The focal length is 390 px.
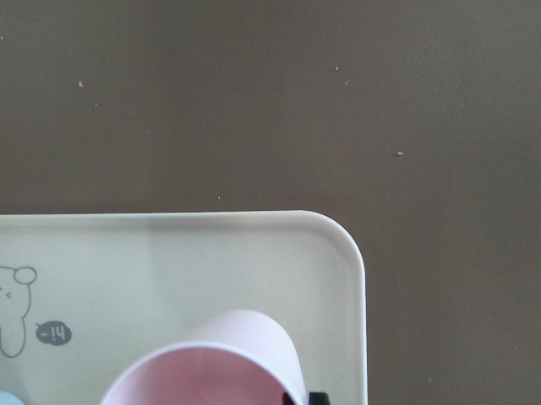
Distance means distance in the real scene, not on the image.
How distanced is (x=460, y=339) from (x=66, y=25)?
318 millimetres

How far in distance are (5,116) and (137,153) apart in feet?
0.37

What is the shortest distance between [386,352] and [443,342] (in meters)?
0.03

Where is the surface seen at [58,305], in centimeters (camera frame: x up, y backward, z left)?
(-7.0, -26.1, 14.2)

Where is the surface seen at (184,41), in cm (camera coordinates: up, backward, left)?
(10.2, -25.0, 5.6)

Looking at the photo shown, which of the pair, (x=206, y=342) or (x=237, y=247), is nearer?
(x=206, y=342)

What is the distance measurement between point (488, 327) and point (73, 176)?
267 mm

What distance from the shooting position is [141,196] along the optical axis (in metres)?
0.25

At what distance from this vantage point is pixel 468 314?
205mm

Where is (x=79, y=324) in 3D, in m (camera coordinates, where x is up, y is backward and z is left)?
(-0.081, -0.256, 0.126)

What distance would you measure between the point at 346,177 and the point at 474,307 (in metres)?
0.10

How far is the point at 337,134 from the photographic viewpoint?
8.85 inches

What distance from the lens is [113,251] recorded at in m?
0.25

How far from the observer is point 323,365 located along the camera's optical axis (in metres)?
0.22

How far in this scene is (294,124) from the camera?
231 millimetres

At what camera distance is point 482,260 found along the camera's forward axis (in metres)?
0.20

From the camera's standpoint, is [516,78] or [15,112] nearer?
[516,78]

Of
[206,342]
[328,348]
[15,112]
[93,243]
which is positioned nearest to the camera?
[206,342]

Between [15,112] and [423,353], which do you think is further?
[15,112]

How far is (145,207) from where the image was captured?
25.1 centimetres

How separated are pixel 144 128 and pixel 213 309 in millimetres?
124

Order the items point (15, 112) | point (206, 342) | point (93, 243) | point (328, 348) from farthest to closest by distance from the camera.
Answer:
point (15, 112), point (93, 243), point (328, 348), point (206, 342)

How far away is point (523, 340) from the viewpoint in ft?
0.65
